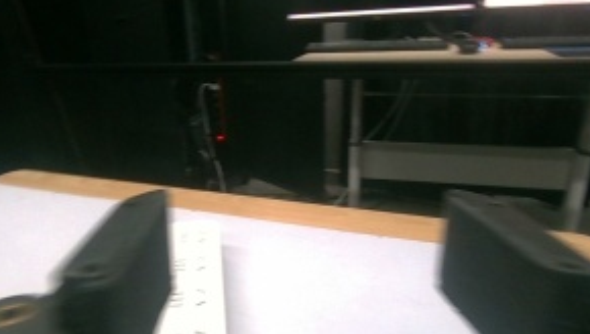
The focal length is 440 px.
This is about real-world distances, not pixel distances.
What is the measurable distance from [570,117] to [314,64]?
1328 millimetres

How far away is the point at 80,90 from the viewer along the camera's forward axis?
5.079 ft

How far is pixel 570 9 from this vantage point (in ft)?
5.595

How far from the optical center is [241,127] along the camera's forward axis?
7.450ft

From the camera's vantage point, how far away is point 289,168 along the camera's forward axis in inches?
87.60

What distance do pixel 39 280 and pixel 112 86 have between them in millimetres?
1434

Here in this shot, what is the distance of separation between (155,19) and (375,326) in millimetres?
1460

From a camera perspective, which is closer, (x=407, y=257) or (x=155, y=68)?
(x=407, y=257)

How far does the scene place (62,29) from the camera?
4.744ft

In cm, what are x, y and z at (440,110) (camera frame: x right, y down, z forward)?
(64.7, -24.7, 206.2)

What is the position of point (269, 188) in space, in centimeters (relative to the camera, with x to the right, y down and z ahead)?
(-13.9, 11.6, 234.0)

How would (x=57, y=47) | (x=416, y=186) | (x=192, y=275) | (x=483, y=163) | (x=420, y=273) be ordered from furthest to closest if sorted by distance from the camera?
(x=416, y=186) > (x=483, y=163) > (x=57, y=47) > (x=420, y=273) > (x=192, y=275)

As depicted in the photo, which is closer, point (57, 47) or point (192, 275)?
point (192, 275)

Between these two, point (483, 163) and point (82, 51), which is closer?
point (82, 51)

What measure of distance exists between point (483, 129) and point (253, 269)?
6.218 ft

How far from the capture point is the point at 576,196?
1662mm

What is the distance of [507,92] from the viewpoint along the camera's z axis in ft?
6.461

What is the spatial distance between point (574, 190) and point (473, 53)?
73.0 centimetres

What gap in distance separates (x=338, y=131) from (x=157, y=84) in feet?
2.823

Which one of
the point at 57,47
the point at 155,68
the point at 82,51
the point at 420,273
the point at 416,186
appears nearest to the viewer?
the point at 420,273

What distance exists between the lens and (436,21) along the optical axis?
5.456 feet

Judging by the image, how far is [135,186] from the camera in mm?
621

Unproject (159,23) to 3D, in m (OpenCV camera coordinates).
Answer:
(-0.468, -0.493, 1.516)
